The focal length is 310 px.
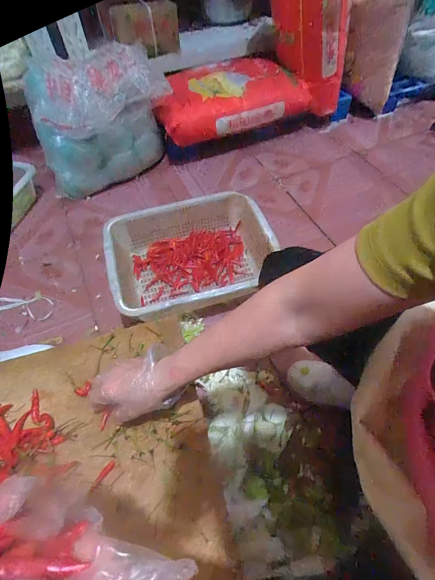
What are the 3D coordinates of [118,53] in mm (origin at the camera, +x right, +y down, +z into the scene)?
(-324, -775, 1016)

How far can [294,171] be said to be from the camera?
1137 mm

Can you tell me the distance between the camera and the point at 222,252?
41.47 inches

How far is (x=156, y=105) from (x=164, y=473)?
1.15m

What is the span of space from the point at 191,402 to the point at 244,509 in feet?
1.05

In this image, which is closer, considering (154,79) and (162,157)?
(154,79)

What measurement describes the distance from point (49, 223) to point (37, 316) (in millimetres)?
378

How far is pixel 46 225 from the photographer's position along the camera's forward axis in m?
1.14

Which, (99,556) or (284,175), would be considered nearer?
(99,556)

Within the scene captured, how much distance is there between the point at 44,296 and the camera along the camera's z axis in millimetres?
1007

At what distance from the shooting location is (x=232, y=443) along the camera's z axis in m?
0.74

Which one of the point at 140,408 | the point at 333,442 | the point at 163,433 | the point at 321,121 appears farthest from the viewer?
the point at 321,121

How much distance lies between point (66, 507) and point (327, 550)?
50.8 cm

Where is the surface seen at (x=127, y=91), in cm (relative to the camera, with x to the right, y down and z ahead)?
(-30.4, -67.5, 105.2)

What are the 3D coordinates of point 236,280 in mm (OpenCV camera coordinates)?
(63, -31, 1006)

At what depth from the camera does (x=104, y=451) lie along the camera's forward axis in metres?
0.49

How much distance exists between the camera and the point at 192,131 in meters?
1.20

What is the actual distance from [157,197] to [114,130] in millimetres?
320

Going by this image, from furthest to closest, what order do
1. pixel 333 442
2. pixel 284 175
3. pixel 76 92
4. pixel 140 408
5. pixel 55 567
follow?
pixel 284 175 > pixel 76 92 > pixel 333 442 > pixel 140 408 > pixel 55 567

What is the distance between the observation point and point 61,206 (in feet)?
3.98

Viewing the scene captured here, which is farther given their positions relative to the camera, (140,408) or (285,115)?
(285,115)

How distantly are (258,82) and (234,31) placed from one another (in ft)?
1.51

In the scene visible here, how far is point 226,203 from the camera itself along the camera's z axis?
1.06 m
